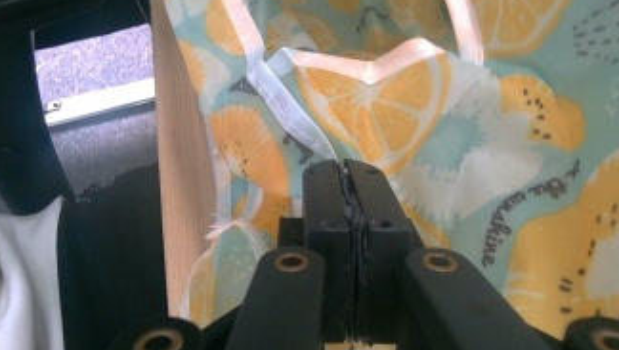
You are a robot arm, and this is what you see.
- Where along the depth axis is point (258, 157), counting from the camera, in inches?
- 5.2in
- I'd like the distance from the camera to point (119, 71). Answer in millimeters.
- 1304mm
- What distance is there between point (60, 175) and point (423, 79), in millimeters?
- 417mm
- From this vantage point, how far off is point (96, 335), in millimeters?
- 257mm
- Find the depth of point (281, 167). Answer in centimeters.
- 13.0cm
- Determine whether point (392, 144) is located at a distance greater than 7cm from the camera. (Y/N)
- Y
